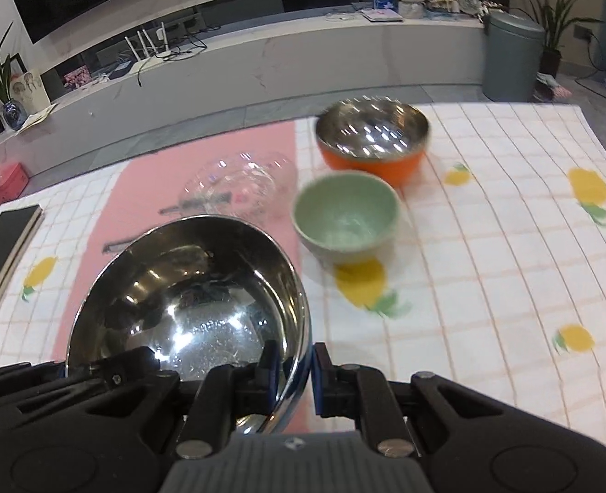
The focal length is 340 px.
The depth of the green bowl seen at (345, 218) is 14 inches.
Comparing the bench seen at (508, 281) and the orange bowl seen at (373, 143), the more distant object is the orange bowl.
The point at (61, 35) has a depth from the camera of 47 inches.
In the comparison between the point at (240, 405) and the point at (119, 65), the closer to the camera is the point at (240, 405).
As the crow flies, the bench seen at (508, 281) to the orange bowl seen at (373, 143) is 8 inches.
